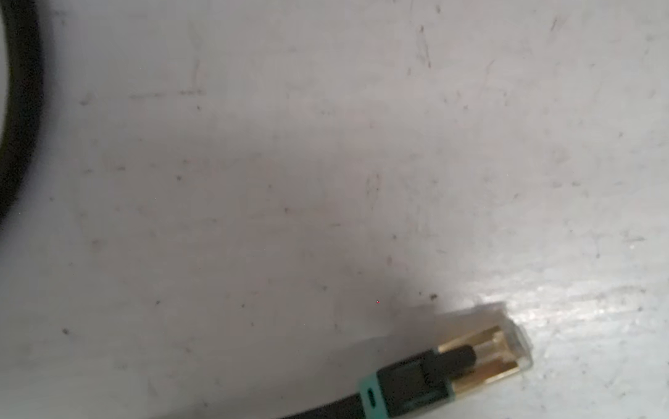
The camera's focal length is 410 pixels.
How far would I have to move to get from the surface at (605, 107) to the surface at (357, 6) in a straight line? 6.6 cm
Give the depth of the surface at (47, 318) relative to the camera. 11.7 cm
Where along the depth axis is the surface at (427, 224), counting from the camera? 10.5 cm
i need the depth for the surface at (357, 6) 9.8 cm
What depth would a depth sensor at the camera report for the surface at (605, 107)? 9.7 cm
